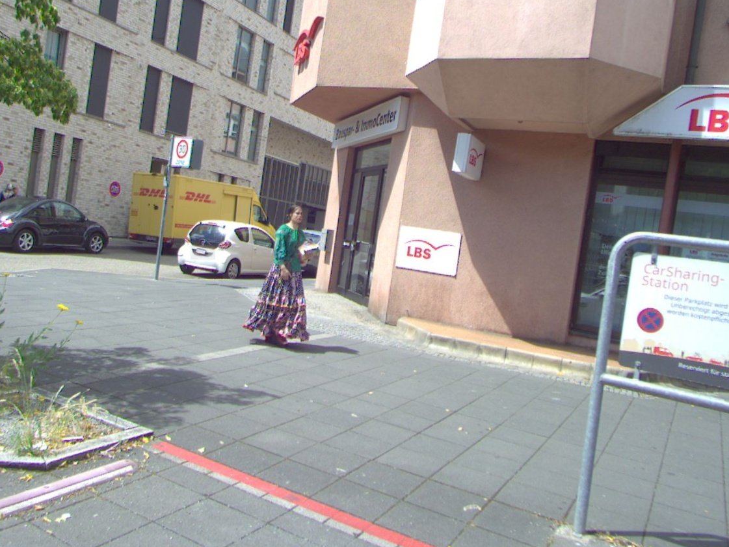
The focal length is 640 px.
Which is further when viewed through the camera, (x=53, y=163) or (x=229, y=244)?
(x=53, y=163)

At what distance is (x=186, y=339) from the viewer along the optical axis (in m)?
7.33

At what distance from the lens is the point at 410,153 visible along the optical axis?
10.1 meters

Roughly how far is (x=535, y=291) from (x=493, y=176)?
1.71m

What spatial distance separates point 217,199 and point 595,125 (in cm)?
1709

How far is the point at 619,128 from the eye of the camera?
27.3 feet

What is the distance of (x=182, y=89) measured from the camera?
86.5 ft

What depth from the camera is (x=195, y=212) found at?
22.2 metres

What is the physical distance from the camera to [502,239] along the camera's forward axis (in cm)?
949

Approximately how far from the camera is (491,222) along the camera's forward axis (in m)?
9.55

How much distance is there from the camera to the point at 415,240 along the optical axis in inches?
393

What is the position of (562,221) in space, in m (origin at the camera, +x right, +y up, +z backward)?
(2.73, 0.71, -9.14)

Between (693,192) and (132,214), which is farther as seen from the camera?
(132,214)

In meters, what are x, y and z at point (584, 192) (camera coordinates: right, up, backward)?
(3.01, 1.08, -9.03)

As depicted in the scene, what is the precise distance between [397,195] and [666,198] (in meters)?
3.83

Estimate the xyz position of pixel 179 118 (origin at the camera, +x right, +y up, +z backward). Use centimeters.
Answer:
(-786, 631, -2646)

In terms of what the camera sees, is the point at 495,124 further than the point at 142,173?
No

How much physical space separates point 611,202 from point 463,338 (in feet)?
9.26

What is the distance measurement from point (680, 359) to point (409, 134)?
23.7 ft

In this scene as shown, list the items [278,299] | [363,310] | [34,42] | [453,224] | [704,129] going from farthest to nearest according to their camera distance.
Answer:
[363,310]
[453,224]
[704,129]
[278,299]
[34,42]

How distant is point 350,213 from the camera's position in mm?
12969

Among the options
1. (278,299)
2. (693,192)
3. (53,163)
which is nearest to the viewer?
(278,299)

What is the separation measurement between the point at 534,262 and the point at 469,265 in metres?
0.93
